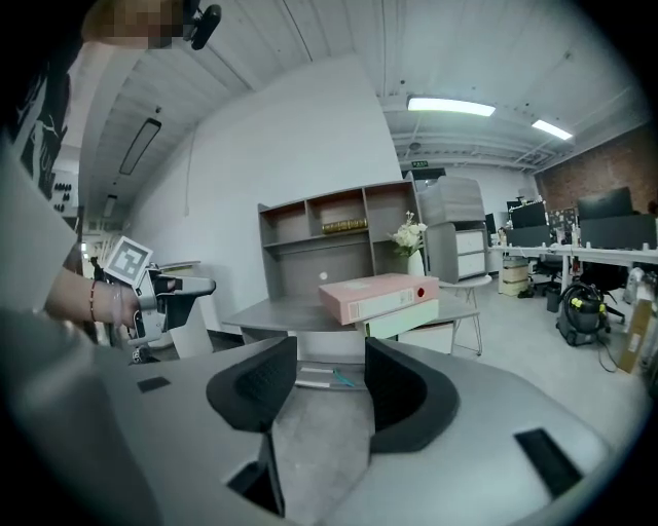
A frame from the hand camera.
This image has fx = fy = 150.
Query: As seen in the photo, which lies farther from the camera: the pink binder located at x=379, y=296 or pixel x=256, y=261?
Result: Pixel x=256, y=261.
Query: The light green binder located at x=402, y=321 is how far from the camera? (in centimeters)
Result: Approx. 36.8 cm.
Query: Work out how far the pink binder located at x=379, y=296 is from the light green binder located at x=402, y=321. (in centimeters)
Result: Approx. 10.3 cm.
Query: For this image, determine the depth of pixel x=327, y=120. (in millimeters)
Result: Approx. 854 mm.
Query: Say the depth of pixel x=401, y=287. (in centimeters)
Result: Approx. 38.3 cm.
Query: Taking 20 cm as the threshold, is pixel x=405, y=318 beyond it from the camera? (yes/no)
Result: Yes.
